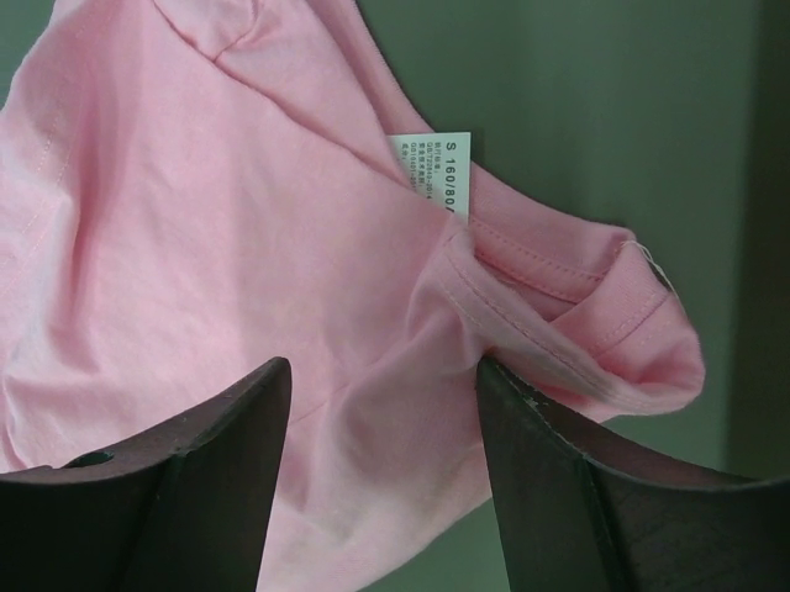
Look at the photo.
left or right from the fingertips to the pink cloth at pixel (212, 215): left
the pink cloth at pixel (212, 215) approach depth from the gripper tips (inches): 2.1
